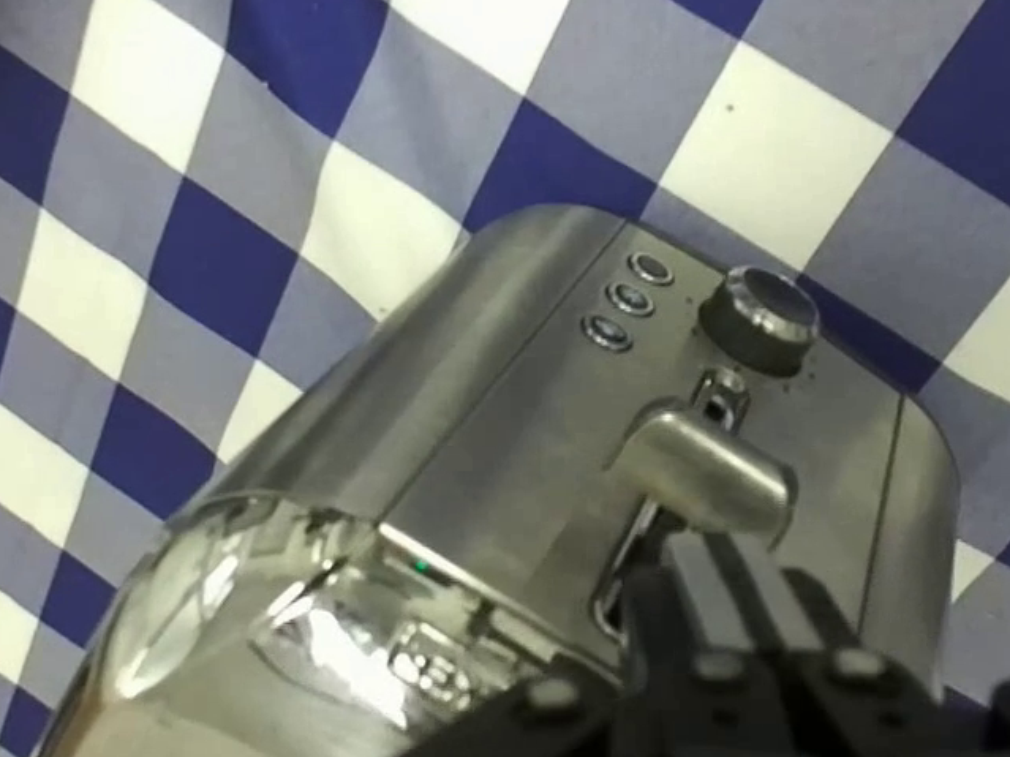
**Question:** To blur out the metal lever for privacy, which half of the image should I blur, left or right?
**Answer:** Right.

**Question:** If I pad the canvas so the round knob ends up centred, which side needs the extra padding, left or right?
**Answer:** Right.

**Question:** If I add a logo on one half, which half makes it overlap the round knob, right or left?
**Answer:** Right.

